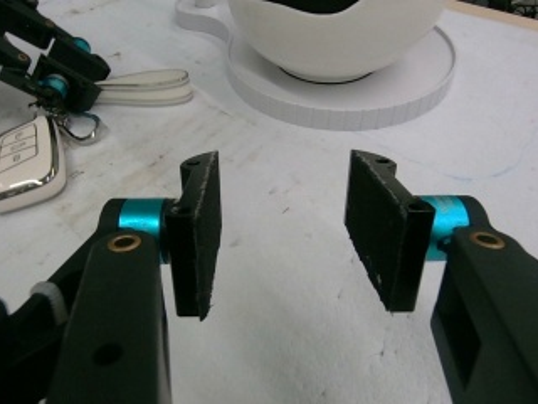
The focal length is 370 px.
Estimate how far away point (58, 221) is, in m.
0.194
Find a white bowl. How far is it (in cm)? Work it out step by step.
Location: (335, 46)
Opposite edges: (246, 41), (417, 41)
Size in pixels = 417 - 246 = 171 px
Physical size ≈ 10.0 cm
Depth = focal length × physical size / size in pixels = 370 × 10.0 / 171 = 21.6 cm
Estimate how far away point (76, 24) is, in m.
0.357
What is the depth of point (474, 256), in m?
0.069
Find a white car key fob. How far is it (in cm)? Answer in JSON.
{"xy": [26, 179], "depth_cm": 19.5}
